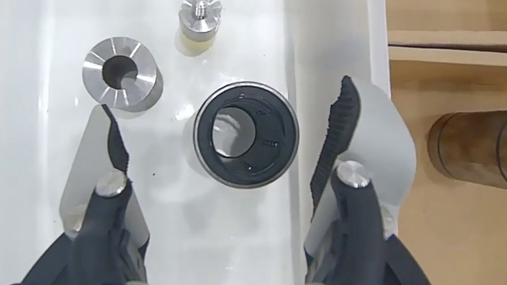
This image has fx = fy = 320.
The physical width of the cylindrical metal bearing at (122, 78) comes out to 3.9 cm.
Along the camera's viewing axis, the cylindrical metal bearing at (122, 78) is 16.7 cm out.
